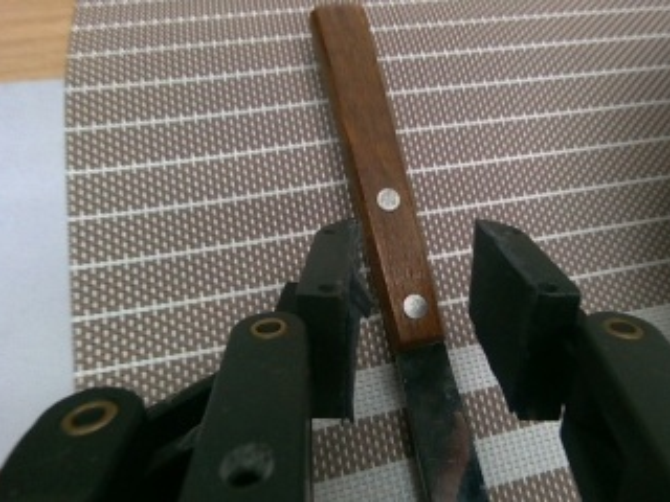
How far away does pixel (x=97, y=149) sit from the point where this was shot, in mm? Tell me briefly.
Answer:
The distance between the lens and pixel (x=97, y=149) is 126 mm.
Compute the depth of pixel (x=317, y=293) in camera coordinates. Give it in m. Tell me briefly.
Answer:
Seen from the camera, pixel (x=317, y=293) lies at a depth of 0.074 m.
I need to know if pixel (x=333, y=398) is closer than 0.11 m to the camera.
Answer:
Yes.
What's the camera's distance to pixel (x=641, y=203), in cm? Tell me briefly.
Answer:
Pixel (x=641, y=203) has a depth from the camera of 13.0 cm.
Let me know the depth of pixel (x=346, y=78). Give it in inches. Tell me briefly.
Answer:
The camera sees pixel (x=346, y=78) at a depth of 4.9 in.
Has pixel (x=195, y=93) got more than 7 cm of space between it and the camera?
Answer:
Yes.
